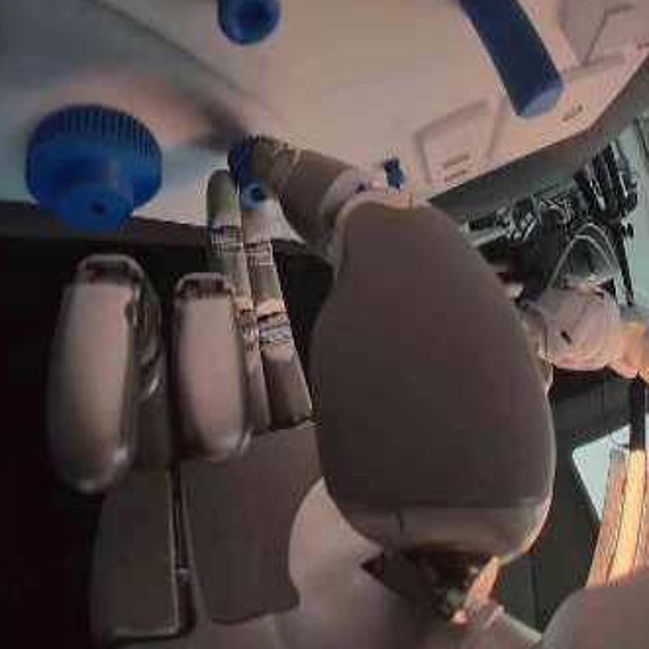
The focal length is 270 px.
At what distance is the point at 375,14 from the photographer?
54mm

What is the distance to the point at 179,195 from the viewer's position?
0.13 m

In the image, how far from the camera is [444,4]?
2.02 inches

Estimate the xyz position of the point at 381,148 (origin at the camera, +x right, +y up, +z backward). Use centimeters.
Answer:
(3.8, 9.2, -15.4)

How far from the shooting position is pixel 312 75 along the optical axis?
0.08 m

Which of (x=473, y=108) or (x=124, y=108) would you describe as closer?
(x=124, y=108)

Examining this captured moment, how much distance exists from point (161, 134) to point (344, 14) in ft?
0.27

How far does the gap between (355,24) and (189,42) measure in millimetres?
49

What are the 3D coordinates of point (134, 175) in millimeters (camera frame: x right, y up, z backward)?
(-78, 46, -83)

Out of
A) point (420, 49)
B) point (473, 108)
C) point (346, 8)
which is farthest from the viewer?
point (473, 108)

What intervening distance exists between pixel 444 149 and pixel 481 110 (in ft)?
0.13

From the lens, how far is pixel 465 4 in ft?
0.16

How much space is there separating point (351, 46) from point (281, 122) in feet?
0.15

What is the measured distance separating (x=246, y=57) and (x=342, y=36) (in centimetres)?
3.1

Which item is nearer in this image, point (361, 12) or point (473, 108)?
point (361, 12)

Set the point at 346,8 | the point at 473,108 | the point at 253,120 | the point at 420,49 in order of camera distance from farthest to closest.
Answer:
the point at 473,108 > the point at 253,120 > the point at 420,49 > the point at 346,8

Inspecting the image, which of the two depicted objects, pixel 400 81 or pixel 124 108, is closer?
pixel 124 108

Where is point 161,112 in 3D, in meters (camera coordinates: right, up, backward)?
(-0.062, 0.062, -0.074)

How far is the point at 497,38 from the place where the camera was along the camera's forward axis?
0.150 ft

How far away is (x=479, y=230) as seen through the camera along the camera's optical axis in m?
1.47

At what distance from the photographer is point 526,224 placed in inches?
45.06

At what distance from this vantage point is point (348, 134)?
12.8 cm

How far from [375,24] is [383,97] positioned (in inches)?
1.76
